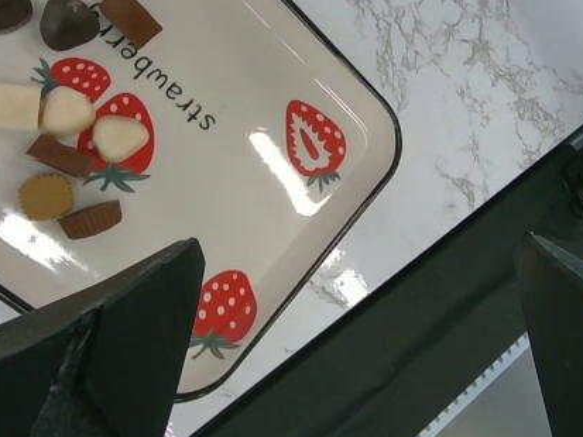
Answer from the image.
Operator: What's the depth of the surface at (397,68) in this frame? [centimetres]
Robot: 43.2 centimetres.
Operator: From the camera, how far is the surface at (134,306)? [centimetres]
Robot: 11.1 centimetres.
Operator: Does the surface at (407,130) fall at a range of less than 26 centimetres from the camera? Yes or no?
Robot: No.
